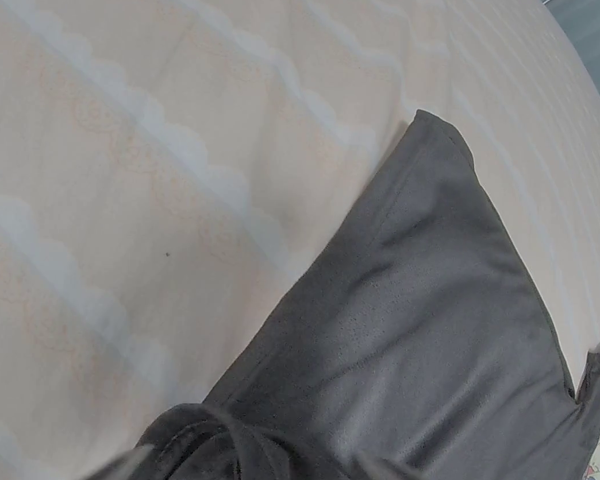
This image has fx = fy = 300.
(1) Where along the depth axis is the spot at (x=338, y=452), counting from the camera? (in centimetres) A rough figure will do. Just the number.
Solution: 12
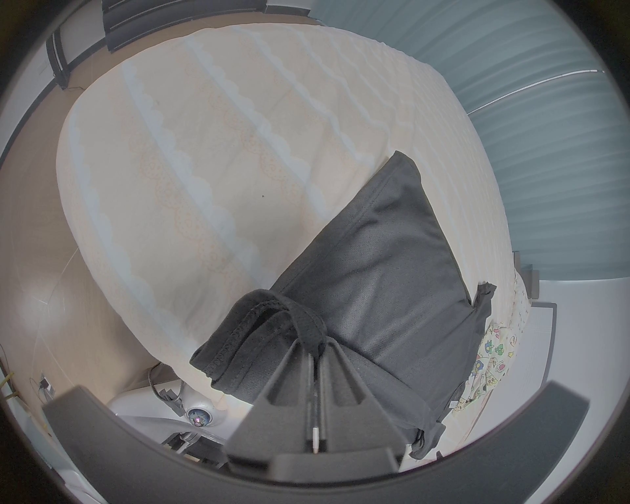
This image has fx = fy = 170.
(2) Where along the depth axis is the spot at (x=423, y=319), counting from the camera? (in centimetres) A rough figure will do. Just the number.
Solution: 19
